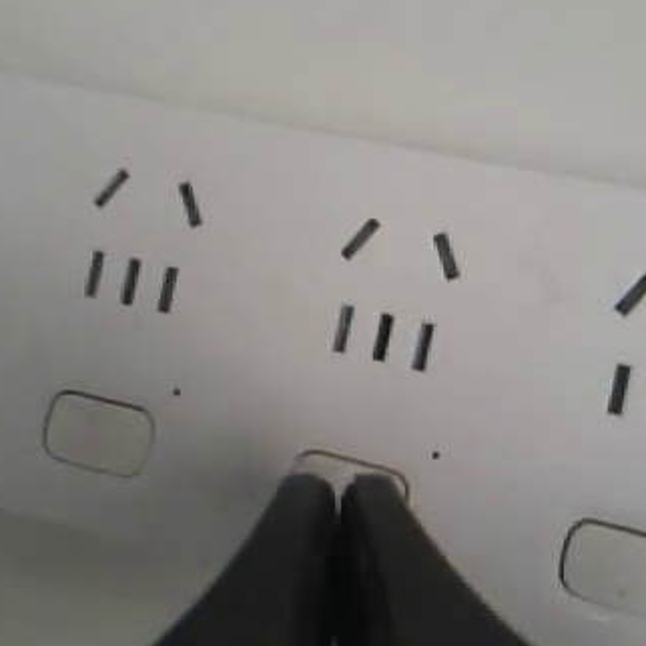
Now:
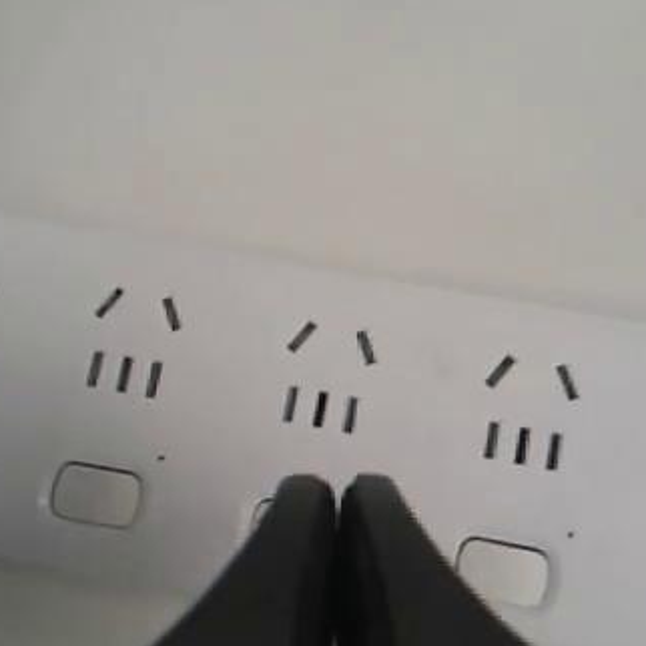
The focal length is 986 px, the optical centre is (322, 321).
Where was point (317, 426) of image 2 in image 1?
[379, 359]
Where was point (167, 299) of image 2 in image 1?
[184, 185]
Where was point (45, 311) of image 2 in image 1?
[32, 197]
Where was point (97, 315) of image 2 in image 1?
[96, 205]
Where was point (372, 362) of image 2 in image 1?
[454, 275]
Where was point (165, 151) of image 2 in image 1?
out of view
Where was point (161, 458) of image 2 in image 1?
[176, 392]
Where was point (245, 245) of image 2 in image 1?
[294, 106]
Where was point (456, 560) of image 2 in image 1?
[557, 552]
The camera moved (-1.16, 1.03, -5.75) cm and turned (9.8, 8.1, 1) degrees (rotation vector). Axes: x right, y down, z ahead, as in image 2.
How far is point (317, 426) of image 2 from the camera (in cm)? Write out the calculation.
Match in image 1: (379, 359)
Lens distortion: small
With the camera's turn undone = (379, 359) rotated by (-9.8, -8.1, -1) degrees = (241, 531)
Disparity in y = 531 − 426 = 105 px
Pixels from centre = 531 − 321 = 210 px
Depth = (focal length × move down − pixels from centre × move ahead) / disparity = (986 × 1.03 − 210 × (-5.75)) / 105 = (1015.58 − (-1207.5)) / 105 = 2223.08 / 105 = 21.2 cm
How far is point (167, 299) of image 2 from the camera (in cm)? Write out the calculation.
Match in image 1: (184, 185)
Lens distortion: small
With the camera's turn undone = (184, 185) rotated by (-9.8, -8.1, -1) degrees = (39, 357)
Disparity in x = 39 − 167 = -128 px
Pixels from centre = 39 − 322 = -283 px
Depth = (focal length × move right − pixels from centre × move ahead) / disparity = (986 × (-1.16) − (-283) × (-5.75)) / (-128) = (-1143.76 − 1627.25) / (-128) = -2771.01 / (-128) = 21.6 cm
